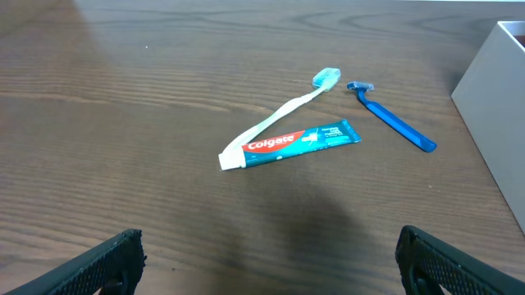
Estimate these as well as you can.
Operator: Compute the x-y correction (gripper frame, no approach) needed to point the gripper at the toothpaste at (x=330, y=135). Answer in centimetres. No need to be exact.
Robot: 7 cm to the right, 4 cm down
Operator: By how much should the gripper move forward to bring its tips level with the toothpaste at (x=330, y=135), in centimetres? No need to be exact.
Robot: 18 cm
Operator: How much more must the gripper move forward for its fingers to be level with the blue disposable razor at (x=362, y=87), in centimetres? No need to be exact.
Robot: 25 cm
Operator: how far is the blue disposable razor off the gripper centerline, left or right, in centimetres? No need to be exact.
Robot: 12 cm to the right
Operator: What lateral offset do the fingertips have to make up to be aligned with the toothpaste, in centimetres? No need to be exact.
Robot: 7 cm to the right
